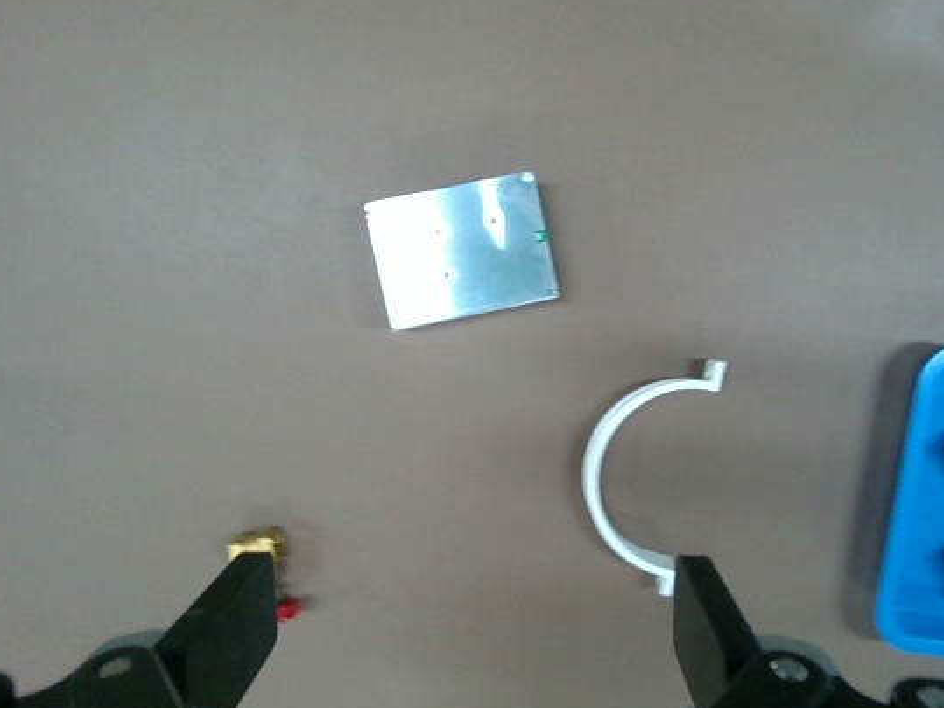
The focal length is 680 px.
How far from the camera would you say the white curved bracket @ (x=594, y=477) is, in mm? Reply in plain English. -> The camera is separated from the white curved bracket @ (x=594, y=477) by 551 millimeters.
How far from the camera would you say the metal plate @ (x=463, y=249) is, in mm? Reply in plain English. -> The camera is separated from the metal plate @ (x=463, y=249) by 518 millimeters.
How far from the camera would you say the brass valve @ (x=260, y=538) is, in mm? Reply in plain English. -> The camera is separated from the brass valve @ (x=260, y=538) by 549 millimeters.
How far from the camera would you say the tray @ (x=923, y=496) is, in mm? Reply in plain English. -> The camera is separated from the tray @ (x=923, y=496) by 584 millimeters.
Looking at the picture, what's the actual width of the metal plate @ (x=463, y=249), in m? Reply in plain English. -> To fit around the metal plate @ (x=463, y=249), the fingers should spread 0.133 meters.
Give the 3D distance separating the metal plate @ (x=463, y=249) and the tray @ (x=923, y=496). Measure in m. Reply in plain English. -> In the real scene, the metal plate @ (x=463, y=249) and the tray @ (x=923, y=496) are separated by 0.449 meters, point to point.
